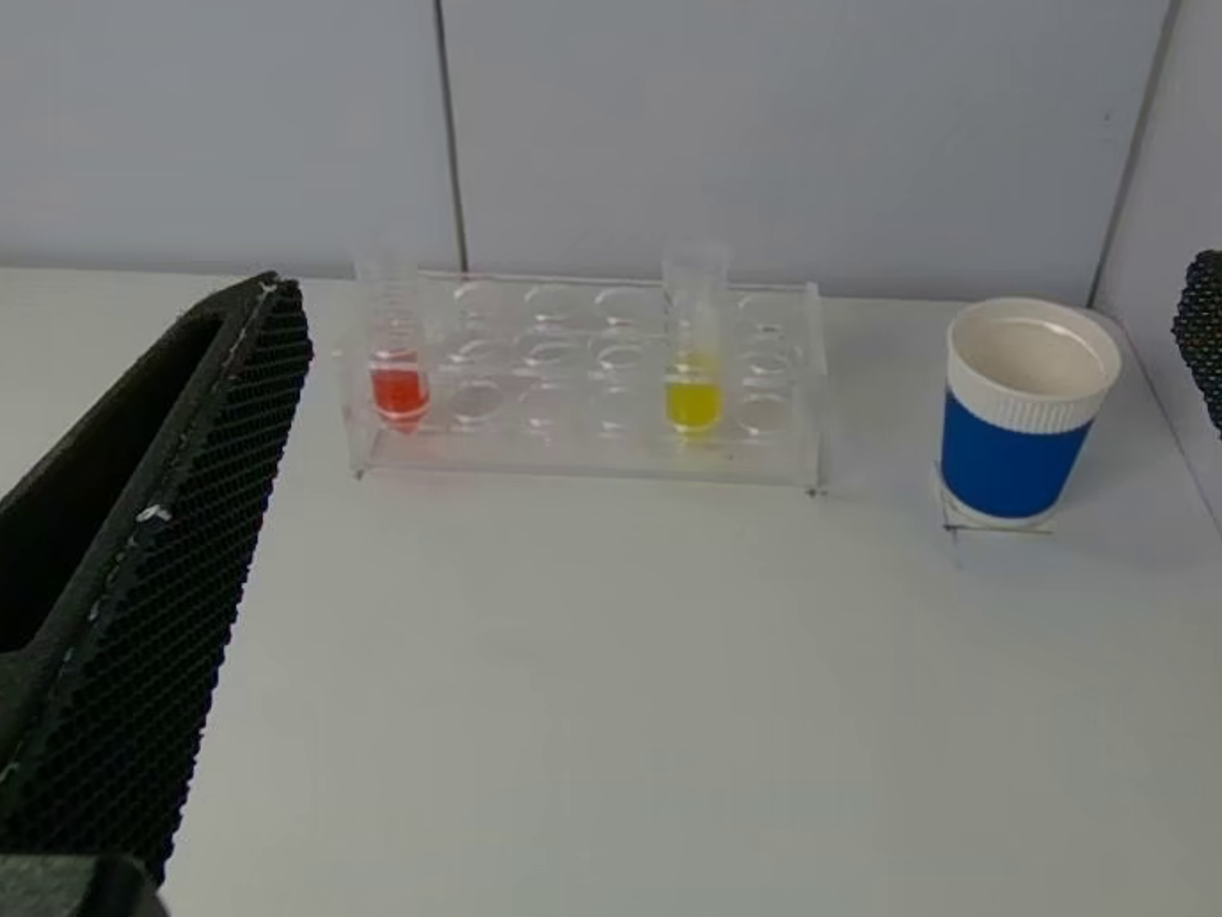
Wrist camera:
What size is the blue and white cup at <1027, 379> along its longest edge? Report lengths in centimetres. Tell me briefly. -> 10.8 cm, roughly.
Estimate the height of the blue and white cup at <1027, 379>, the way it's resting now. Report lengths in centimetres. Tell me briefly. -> It's 8.9 cm tall.
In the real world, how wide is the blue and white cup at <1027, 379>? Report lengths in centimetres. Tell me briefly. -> 6.3 cm wide.
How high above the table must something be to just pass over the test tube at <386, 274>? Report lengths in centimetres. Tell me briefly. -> It reaches 5.7 cm.
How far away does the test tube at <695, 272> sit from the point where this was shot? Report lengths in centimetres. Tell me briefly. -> The camera is 59.3 cm from the test tube at <695, 272>.
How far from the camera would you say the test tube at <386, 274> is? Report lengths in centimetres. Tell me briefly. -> The test tube at <386, 274> sits about 64.9 cm away.
